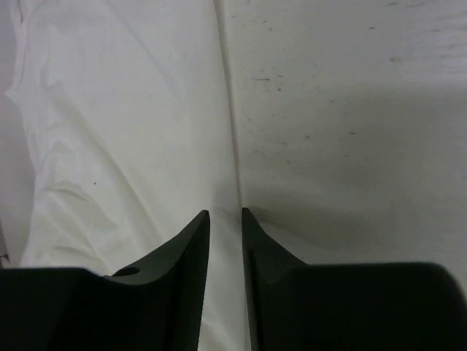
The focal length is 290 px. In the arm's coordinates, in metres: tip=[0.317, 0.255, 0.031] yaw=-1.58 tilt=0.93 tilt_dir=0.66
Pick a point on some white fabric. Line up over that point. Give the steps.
White fabric: at (119, 89)
Going straight down, the gripper lands at: (236, 211)
Offset right in the image: about -0.102 m
Offset up in the image: about 0.071 m
Image right, in the arm's axes = (cos(yaw), sin(yaw)) = (cos(-1.58), sin(-1.58)) = (-0.009, -1.000)
Image up, in the arm's axes = (-sin(yaw), cos(yaw)) = (1.000, -0.009)
Move = offset right * image right + offset up * image up = -0.102 * (-0.009, -1.000) + 0.071 * (1.000, -0.009) = (0.072, 0.101) m
Target = tip + move = (0.317, 0.255) + (0.072, 0.101) = (0.389, 0.356) m
Length of the move = sqrt(0.072^2 + 0.101^2) = 0.124 m
Lined up to begin with (within 0.02 m)? 0.124 >= 0.02, so no
